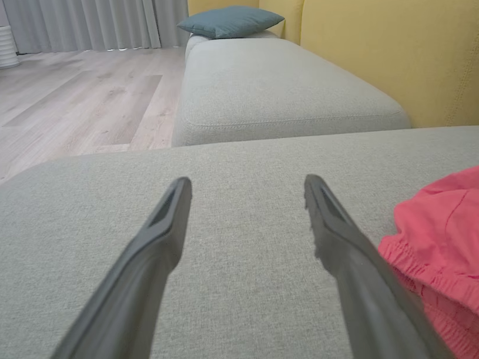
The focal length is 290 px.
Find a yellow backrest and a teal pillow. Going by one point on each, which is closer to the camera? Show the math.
Yellow backrest: pixel (459, 24), depth ~ 57.3 cm
Teal pillow: pixel (234, 22), depth ~ 158.7 cm
Comparison: 57.3 < 158.7
Answer: yellow backrest
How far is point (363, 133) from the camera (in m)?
0.473
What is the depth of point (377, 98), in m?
0.701
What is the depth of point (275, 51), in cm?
114.3
